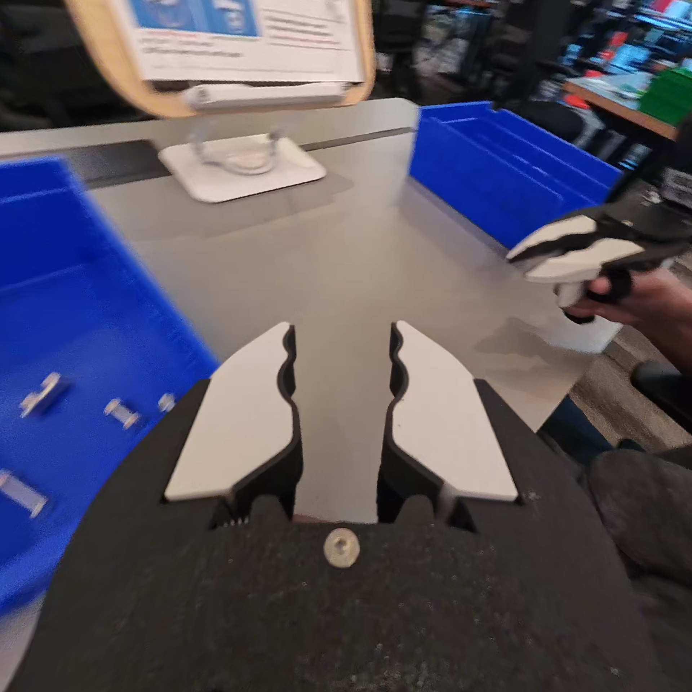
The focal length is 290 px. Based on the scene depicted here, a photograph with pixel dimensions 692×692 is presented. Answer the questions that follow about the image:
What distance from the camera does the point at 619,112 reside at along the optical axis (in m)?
1.240

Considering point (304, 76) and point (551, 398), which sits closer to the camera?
point (551, 398)

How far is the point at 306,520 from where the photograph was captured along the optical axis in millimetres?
223

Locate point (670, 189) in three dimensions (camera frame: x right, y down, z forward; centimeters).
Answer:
(29.8, -14.3, 26.6)

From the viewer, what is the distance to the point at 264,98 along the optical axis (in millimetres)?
333

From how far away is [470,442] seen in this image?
2.81 inches

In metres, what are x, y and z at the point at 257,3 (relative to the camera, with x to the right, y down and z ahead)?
(-0.095, -0.371, 0.314)

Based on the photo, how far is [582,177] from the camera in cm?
50.8

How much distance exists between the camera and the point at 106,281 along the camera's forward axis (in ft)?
1.014

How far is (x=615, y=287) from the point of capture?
0.891 feet

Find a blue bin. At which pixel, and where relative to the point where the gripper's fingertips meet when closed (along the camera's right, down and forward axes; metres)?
(86, 318), offset (-0.251, -0.017, 0.139)

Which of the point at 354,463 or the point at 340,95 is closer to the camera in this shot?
the point at 354,463

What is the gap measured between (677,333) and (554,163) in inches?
15.07

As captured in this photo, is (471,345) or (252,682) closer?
(252,682)

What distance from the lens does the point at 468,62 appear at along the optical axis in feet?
10.297

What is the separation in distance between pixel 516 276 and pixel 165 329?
0.473m

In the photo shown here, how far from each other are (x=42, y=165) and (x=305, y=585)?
14.98 inches

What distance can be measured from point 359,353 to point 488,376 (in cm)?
15.0
